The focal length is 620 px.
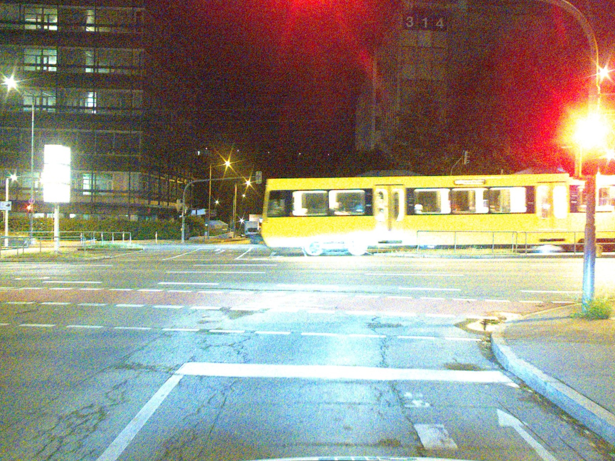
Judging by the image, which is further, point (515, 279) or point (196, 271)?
point (196, 271)

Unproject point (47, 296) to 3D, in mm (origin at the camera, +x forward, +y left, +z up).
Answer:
(13347, 5477, -1312)

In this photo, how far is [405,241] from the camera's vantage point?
27.9 m

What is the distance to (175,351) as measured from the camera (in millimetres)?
7623

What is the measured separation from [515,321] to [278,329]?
13.0ft

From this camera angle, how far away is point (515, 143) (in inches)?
2107

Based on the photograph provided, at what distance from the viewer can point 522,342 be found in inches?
307

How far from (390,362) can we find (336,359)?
62cm

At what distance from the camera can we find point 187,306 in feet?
38.3

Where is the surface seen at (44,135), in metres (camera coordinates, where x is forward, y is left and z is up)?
(61.74, 25.59, 8.83)

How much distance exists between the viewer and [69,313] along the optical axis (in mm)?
10822

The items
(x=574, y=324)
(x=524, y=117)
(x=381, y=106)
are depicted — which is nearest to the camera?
(x=574, y=324)

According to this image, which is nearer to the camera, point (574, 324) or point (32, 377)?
point (32, 377)

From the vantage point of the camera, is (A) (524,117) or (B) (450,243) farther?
(A) (524,117)

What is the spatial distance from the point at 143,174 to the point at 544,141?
125ft

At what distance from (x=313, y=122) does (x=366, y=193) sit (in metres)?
6.68

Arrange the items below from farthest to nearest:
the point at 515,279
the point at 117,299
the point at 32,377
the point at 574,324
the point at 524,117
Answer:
the point at 524,117 → the point at 515,279 → the point at 117,299 → the point at 574,324 → the point at 32,377

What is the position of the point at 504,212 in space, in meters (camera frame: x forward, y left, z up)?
(29.53, -9.52, 0.83)

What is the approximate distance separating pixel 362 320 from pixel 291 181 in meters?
18.6

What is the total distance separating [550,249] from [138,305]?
78.5 ft

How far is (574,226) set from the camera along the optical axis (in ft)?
89.0

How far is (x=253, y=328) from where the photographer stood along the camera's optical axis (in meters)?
9.35

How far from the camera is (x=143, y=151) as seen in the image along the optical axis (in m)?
62.0
